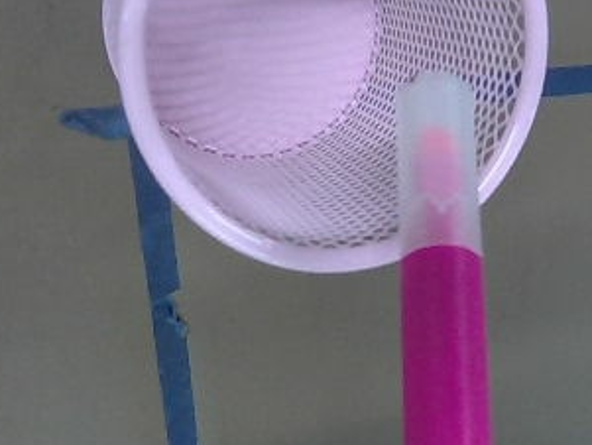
From where the picture was taken, the surface at x=337, y=22 is about 10.9in away.
Between the surface at x=54, y=442 and the surface at x=85, y=400, the distance is 0.7in.
Subtracting the depth of the surface at x=406, y=20 from that of the surface at x=372, y=396 gives 2.8in.
The distance from the surface at x=337, y=22 to the surface at x=372, y=396 is 5.2in.
The z-distance from the camera to the surface at x=54, y=442 is 11.7in.
The range from the camera to the surface at x=299, y=62 is 11.0in.
